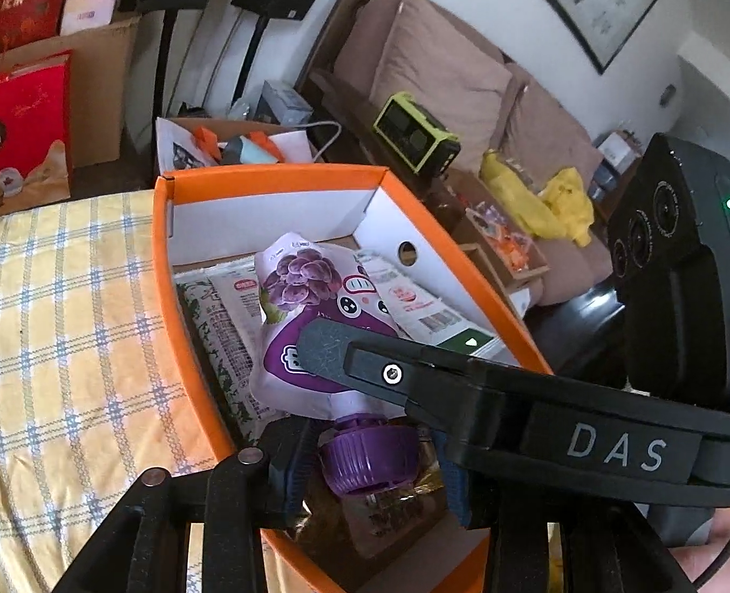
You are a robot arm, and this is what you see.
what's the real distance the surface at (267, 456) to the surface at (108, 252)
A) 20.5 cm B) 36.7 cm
A) 20.5 cm
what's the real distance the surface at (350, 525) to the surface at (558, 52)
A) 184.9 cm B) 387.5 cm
A) 184.9 cm
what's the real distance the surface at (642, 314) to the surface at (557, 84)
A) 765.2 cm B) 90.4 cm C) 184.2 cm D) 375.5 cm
C) 184.2 cm
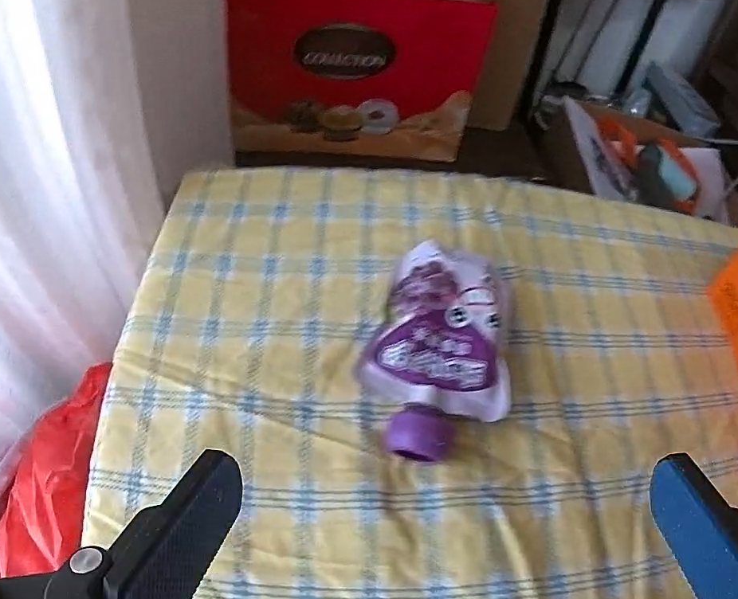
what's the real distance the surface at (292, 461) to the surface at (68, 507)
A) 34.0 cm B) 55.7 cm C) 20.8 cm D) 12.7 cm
C) 20.8 cm
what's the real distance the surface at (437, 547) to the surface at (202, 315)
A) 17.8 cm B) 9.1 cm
A) 17.8 cm
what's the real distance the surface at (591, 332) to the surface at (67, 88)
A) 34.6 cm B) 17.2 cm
A) 34.6 cm
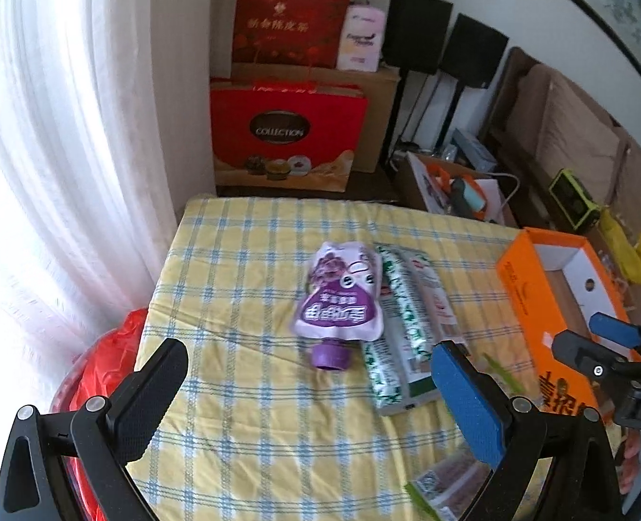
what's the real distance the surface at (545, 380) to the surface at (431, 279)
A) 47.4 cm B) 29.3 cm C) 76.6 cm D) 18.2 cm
D) 18.2 cm
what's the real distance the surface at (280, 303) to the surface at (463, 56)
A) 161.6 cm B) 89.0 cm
B) 89.0 cm
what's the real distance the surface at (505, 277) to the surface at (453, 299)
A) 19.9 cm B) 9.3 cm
B) 9.3 cm
